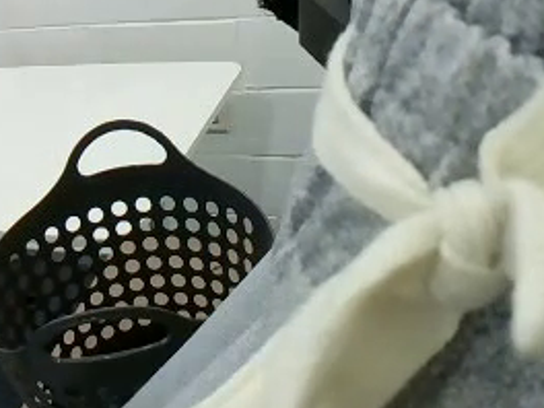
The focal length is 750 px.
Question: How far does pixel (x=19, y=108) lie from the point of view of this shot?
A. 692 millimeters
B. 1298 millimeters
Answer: B.

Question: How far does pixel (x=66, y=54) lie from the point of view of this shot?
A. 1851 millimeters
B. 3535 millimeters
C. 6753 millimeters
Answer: A.

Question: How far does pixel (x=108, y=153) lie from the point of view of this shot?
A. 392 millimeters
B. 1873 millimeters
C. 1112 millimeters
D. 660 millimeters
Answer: C.

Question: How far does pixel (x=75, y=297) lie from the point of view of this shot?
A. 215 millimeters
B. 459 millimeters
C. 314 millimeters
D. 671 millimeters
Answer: D.

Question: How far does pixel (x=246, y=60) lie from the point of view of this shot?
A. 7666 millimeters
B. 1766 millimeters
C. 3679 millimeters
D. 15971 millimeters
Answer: B.

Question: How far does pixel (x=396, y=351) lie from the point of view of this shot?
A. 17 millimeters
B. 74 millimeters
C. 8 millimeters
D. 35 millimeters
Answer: B.

